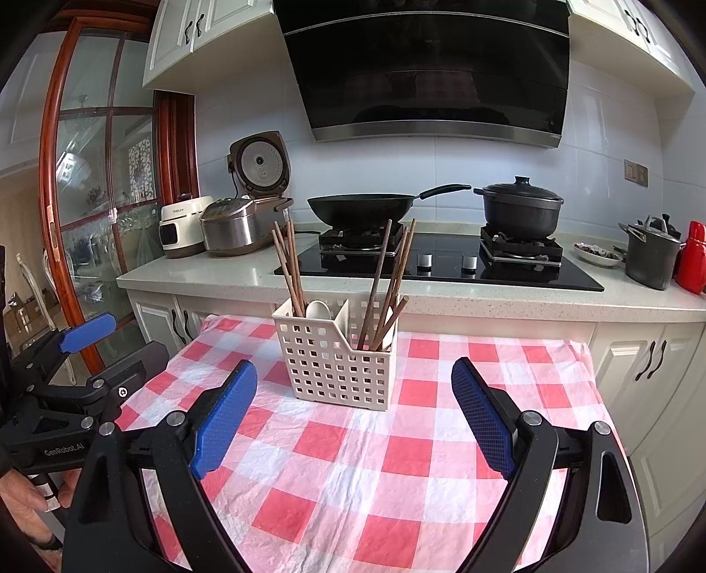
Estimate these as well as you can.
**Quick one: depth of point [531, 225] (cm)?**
56.5

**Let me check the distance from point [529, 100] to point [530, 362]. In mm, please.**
802

